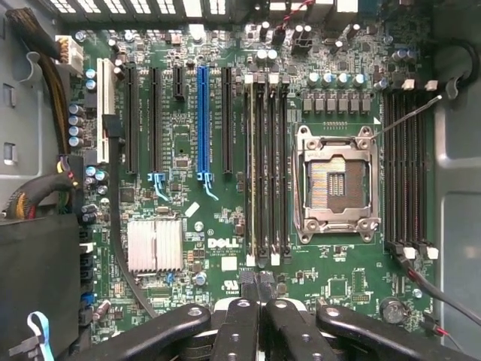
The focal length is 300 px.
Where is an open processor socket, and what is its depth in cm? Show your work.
Position in the image: (334, 183)
Opposite edges: (334, 136), (337, 232)
Size in pixels = √((337 − 334)² + (232 − 136)²) = 96 px
True size ≈ 8.4 cm
Depth = focal length × true size / size in pixels = 300 × 8.4 / 96 = 26.2 cm
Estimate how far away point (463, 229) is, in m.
0.237
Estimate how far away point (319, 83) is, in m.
0.262
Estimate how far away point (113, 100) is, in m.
0.250
